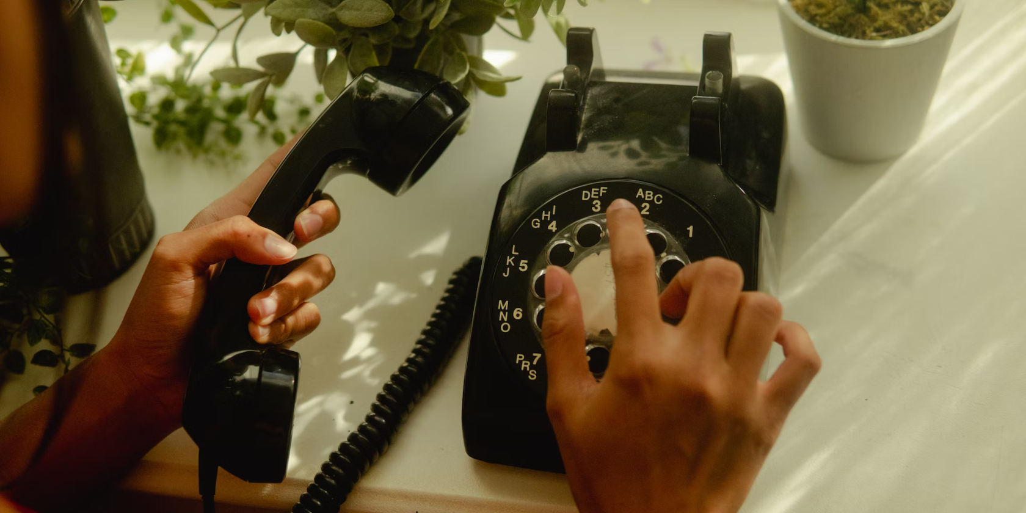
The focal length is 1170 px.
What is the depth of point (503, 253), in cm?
58.2
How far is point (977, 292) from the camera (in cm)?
61.8
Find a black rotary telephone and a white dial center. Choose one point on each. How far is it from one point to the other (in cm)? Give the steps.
Black rotary telephone: pixel (570, 194), depth ≈ 58.4 cm
White dial center: pixel (597, 294), depth ≈ 55.2 cm
Difference in the image plane ≈ 5.0 cm
Depth difference = 58.4 - 55.2 = 3.2 cm
Total distance = sqrt(difference in the image plane^2 + depth difference^2) = sqrt(5.0^2 + 3.2^2) = 5.9 cm
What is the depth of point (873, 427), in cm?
58.3
